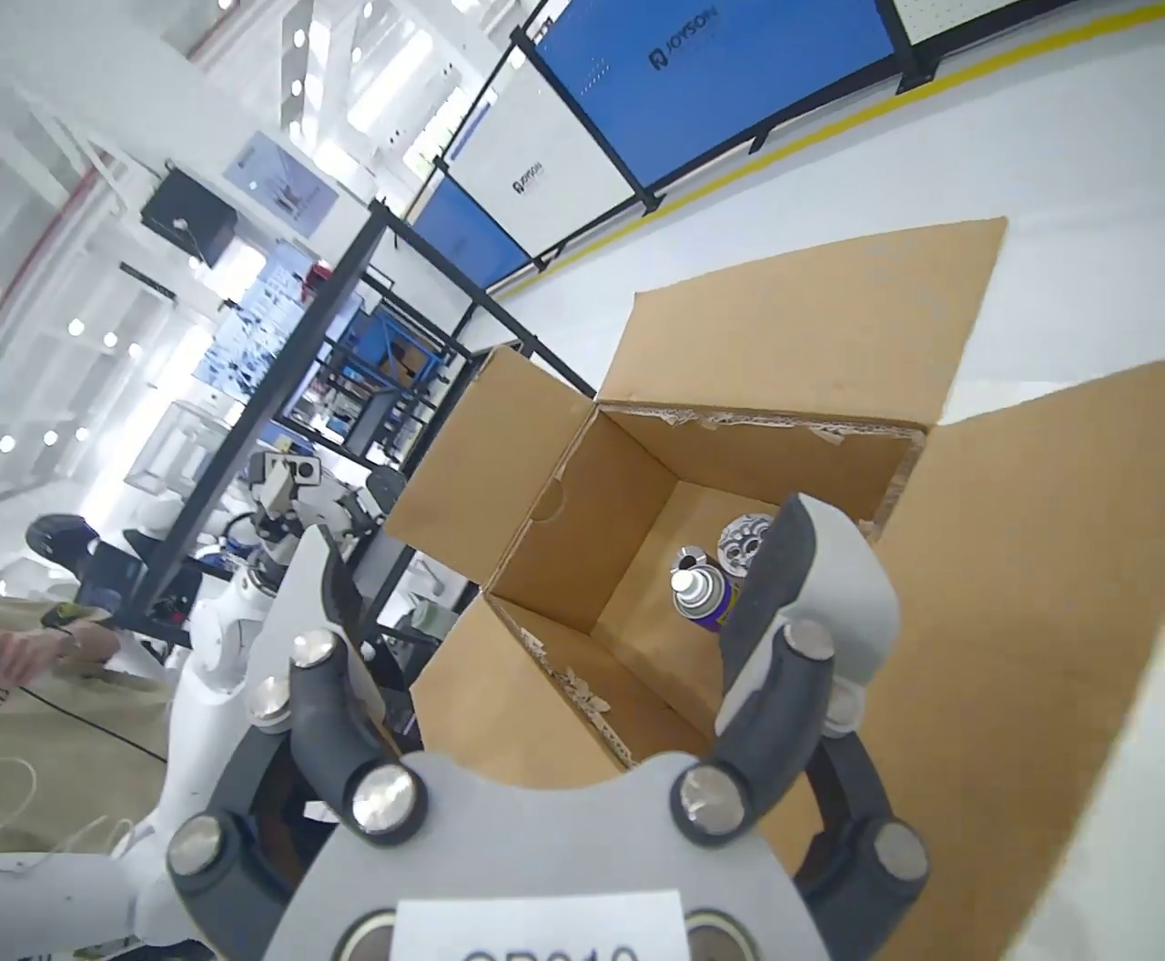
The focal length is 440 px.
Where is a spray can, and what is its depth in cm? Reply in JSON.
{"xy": [702, 591], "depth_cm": 32.3}
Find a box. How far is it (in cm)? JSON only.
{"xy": [1017, 529], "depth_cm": 16.0}
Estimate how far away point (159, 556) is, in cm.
62.2
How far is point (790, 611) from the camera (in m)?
0.07
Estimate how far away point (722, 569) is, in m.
0.39
